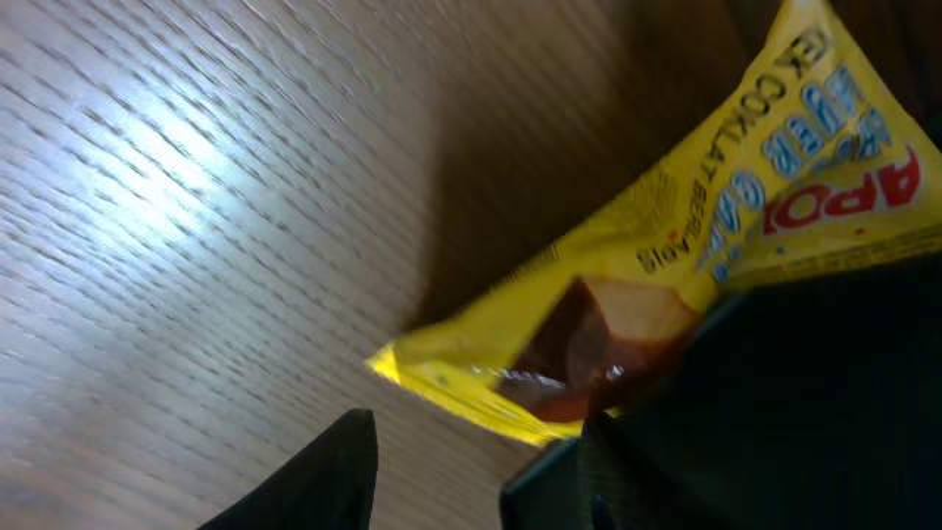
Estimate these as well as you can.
Determine the axial distance between the fingertips and the packet located at <789, 196>.
0.9 cm
According to the camera on the gripper, do we move up or down to point at the packet located at <789, 196>?
A. up
B. down
A. up
Does the packet located at <789, 196> lie left or right of the jaws?
A. left
B. right
B. right
